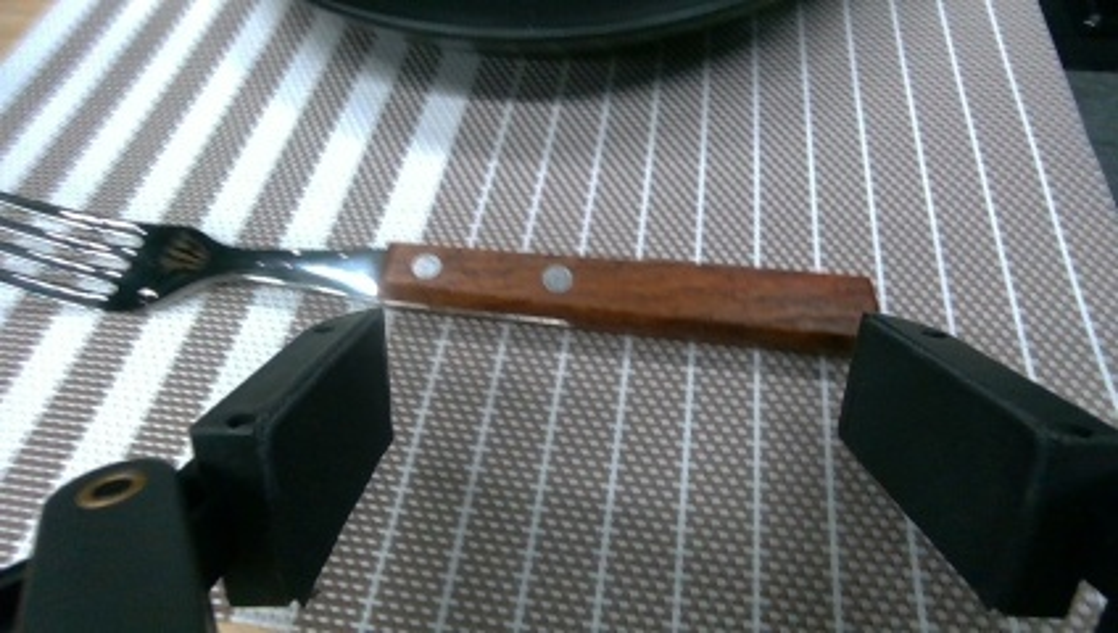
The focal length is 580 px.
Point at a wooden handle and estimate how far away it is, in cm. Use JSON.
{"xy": [715, 304], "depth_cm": 10.8}
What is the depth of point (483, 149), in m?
0.145
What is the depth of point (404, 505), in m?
0.104
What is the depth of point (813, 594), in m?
0.093
